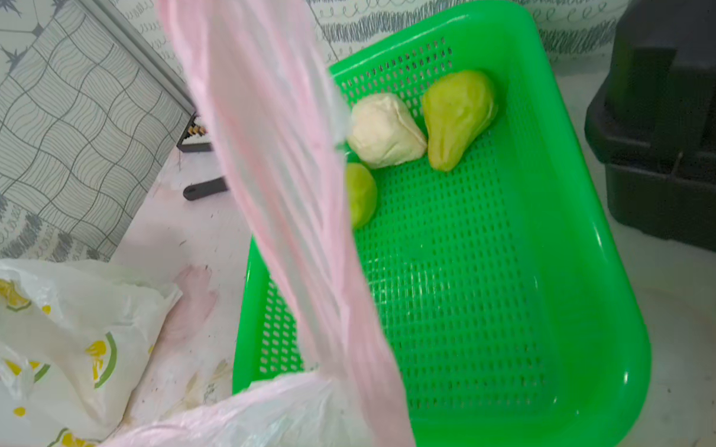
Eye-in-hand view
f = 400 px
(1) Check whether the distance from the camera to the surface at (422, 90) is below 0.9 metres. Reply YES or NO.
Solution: YES
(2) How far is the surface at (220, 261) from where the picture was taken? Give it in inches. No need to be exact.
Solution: about 21 inches
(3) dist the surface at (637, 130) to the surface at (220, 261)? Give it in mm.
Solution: about 450 millimetres
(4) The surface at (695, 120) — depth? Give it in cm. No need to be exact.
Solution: about 22 centimetres
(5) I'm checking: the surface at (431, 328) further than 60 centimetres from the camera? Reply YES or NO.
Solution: NO
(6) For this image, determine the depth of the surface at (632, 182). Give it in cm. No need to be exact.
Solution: about 28 centimetres
